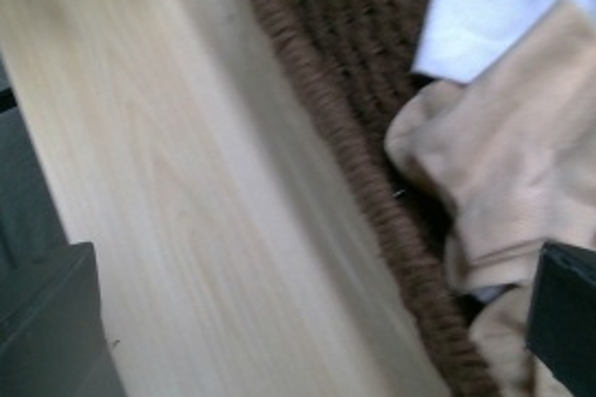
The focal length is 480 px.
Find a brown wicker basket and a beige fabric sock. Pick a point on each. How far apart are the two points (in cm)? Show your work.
Brown wicker basket: pixel (339, 16), depth ≈ 27.1 cm
Beige fabric sock: pixel (535, 147), depth ≈ 19.3 cm
Gap in the image plane ≈ 11.2 cm
Depth gap = 27.1 - 19.3 = 7.8 cm
Total distance = √(gap in the image plane² + depth gap²) = √(11.2² + 7.8²) = 13.6 cm
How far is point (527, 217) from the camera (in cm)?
19.4
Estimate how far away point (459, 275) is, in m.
0.201
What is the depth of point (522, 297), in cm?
20.9
